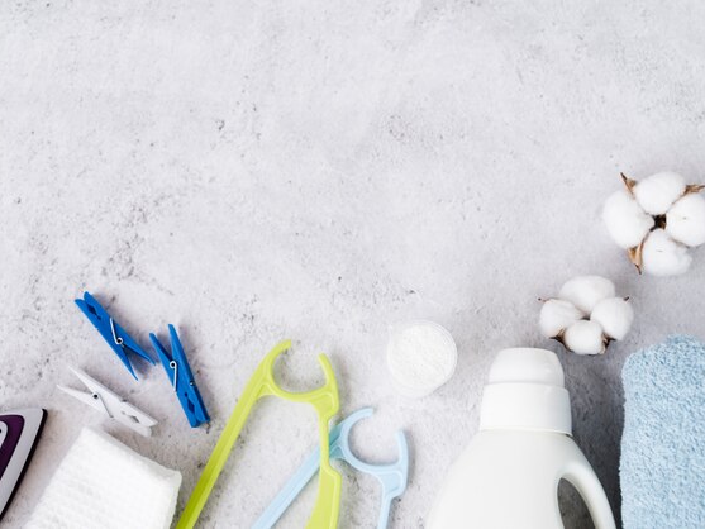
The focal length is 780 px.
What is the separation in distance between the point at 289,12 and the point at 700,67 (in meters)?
0.43

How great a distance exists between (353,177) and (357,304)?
130 millimetres

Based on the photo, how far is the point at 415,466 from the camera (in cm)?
76

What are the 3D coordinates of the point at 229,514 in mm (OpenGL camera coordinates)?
(-122, -248, -778)

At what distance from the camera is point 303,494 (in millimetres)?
775

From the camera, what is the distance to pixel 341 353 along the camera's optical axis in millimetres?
786

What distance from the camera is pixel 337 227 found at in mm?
801

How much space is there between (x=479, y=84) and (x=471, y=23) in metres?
0.07

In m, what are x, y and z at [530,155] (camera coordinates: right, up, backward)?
(0.18, 0.11, -0.79)

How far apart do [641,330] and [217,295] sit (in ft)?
1.39

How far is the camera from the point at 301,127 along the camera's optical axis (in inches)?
32.2

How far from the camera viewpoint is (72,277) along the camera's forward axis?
0.83 m

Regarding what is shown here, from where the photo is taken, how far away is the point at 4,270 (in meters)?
0.84

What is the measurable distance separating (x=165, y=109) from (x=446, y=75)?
30 cm

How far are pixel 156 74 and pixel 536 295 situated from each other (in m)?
0.46

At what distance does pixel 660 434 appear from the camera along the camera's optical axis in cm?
60

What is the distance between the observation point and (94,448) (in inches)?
30.0

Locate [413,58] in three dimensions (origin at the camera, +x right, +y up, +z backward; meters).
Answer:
(0.06, 0.21, -0.82)
